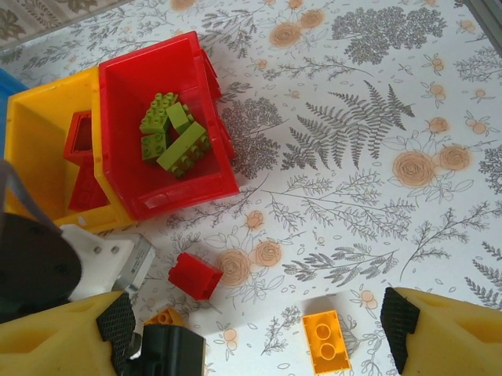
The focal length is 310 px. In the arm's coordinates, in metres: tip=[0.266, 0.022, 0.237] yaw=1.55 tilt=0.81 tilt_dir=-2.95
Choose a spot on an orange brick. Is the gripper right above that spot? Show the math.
Orange brick: pixel (325, 341)
Where the gripper would land: (304, 300)
Gap right in the picture: about 0.018 m
Gap up in the picture: about -0.035 m
Picture right, in the arm's axes = (cos(yaw), sin(yaw)) = (cos(1.55), sin(1.55)) = (0.021, 1.000)
Picture up, in the arm's axes = (-sin(yaw), cos(yaw)) = (-1.000, 0.021)
Move = gap right * picture right + gap up * picture up = 0.018 * (0.021, 1.000) + (-0.035) * (-1.000, 0.021) = (0.035, 0.017) m
Goal = tip + move = (0.266, 0.022) + (0.035, 0.017) = (0.301, 0.039) m
Length of the move = sqrt(0.035^2 + 0.017^2) = 0.039 m
Lined up (within 0.02 m)? 0.039 >= 0.02, so no
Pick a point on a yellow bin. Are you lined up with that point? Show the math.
Yellow bin: pixel (31, 133)
Where the gripper would land: (304, 300)
Gap right in the picture: about -0.308 m
Gap up in the picture: about 0.194 m
Picture right, in the arm's axes = (cos(yaw), sin(yaw)) = (cos(1.55), sin(1.55)) = (0.021, 1.000)
Picture up, in the arm's axes = (-sin(yaw), cos(yaw)) = (-1.000, 0.021)
Move = gap right * picture right + gap up * picture up = -0.308 * (0.021, 1.000) + 0.194 * (-1.000, 0.021) = (-0.200, -0.304) m
Goal = tip + move = (0.266, 0.022) + (-0.200, -0.304) = (0.066, -0.282) m
Length of the move = sqrt((-0.200)^2 + (-0.304)^2) = 0.364 m
Lined up (within 0.02 m)? 0.364 >= 0.02, so no
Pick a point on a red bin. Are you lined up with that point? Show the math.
Red bin: pixel (184, 195)
Where the gripper would land: (304, 300)
Gap right in the picture: about -0.113 m
Gap up in the picture: about 0.106 m
Picture right, in the arm's axes = (cos(yaw), sin(yaw)) = (cos(1.55), sin(1.55)) = (0.021, 1.000)
Picture up, in the arm's axes = (-sin(yaw), cos(yaw)) = (-1.000, 0.021)
Move = gap right * picture right + gap up * picture up = -0.113 * (0.021, 1.000) + 0.106 * (-1.000, 0.021) = (-0.108, -0.111) m
Goal = tip + move = (0.266, 0.022) + (-0.108, -0.111) = (0.158, -0.089) m
Length of the move = sqrt((-0.108)^2 + (-0.111)^2) = 0.155 m
Lined up (within 0.02 m)? 0.155 >= 0.02, so no
